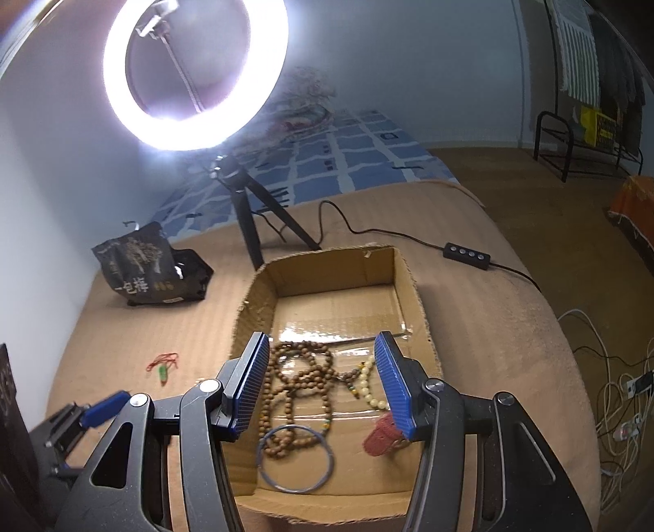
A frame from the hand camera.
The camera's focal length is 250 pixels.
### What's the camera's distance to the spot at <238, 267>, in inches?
approximately 16.2 inches

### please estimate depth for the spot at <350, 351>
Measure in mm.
approximately 255 millimeters

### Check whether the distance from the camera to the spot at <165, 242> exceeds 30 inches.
no

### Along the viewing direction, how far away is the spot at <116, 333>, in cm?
approximately 36.4 centimeters

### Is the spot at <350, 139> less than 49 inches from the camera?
yes

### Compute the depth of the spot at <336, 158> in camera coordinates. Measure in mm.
approximately 706 millimeters

